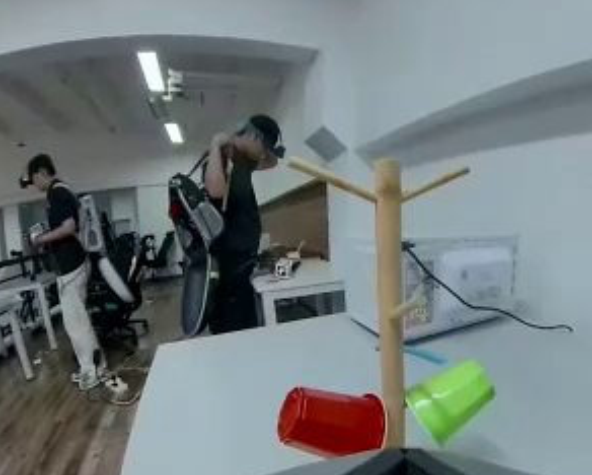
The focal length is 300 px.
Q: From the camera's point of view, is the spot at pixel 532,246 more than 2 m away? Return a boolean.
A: False
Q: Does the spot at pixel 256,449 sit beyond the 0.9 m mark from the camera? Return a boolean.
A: False
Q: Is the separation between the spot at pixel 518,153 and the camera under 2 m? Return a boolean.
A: True
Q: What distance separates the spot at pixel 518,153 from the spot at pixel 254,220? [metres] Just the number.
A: 1.359
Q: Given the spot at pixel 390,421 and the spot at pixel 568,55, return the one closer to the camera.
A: spot at pixel 390,421
